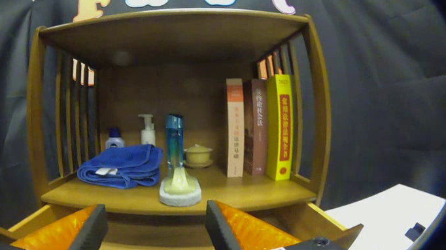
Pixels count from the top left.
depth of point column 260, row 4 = 1202 mm
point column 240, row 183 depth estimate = 492 mm
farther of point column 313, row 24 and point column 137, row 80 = Point column 137, row 80
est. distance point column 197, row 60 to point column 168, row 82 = 128 mm
